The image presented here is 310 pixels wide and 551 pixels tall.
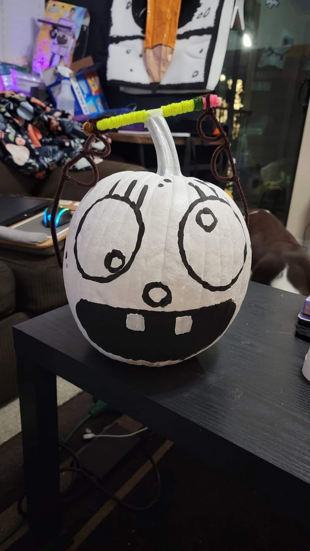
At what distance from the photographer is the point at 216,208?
44cm

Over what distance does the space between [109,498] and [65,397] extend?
36cm

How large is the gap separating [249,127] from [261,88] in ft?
0.73

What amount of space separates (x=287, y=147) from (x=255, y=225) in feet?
3.75

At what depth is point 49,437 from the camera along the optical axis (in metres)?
0.62

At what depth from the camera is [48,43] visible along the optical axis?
2061 millimetres

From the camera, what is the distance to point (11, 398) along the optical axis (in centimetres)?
105

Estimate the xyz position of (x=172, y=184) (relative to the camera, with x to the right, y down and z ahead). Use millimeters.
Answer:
(20, -103, 442)

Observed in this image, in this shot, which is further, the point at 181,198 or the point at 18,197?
the point at 18,197

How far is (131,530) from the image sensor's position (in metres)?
0.73

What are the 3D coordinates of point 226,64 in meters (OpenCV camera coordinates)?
(0.39, -1.15, 2.14)

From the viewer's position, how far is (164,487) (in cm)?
82

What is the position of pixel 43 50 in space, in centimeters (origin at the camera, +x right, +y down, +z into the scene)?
(-59, -119, 205)

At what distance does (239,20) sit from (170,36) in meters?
0.40

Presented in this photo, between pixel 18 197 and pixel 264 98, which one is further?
pixel 264 98

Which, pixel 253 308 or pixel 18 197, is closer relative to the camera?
pixel 253 308

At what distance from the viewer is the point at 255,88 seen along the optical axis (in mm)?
2254

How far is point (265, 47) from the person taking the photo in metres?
2.15

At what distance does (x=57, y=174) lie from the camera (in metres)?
1.66

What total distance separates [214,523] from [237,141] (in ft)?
6.94

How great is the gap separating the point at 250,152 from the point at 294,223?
55cm

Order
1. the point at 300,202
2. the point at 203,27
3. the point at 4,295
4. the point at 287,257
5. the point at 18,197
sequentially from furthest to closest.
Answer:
the point at 300,202, the point at 203,27, the point at 18,197, the point at 287,257, the point at 4,295

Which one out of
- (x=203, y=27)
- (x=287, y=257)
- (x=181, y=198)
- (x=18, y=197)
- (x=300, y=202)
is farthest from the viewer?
(x=300, y=202)
